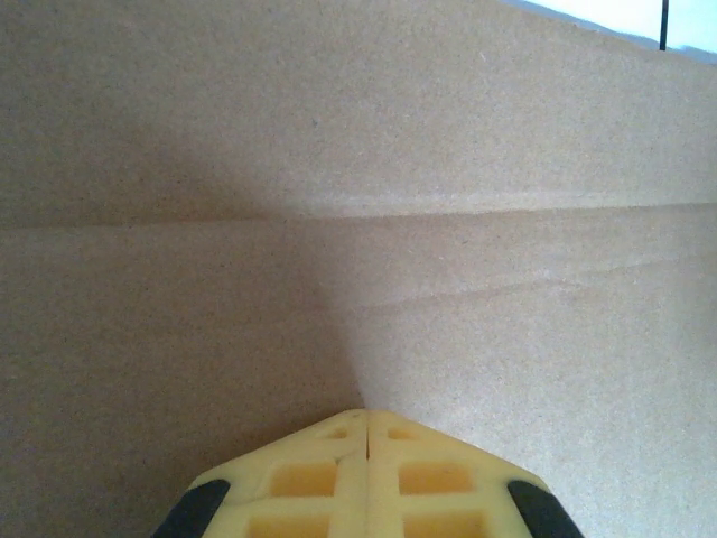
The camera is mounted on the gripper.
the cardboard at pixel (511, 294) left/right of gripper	Right
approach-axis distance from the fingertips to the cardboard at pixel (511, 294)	1.4 in
